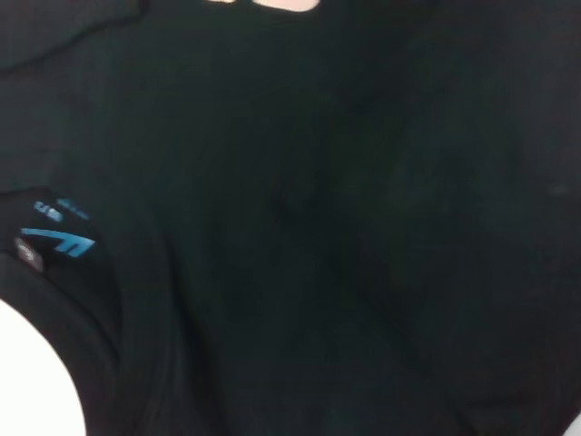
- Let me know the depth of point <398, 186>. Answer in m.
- 0.221 m.
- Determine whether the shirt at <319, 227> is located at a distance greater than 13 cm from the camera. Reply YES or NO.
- YES
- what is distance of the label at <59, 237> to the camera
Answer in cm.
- The depth is 28.1 cm.
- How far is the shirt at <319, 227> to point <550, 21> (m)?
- Around 0.119 m, point to point.
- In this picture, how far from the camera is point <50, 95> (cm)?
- I'd estimate 30.2 cm.
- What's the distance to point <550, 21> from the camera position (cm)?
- Roughly 21.1 cm.
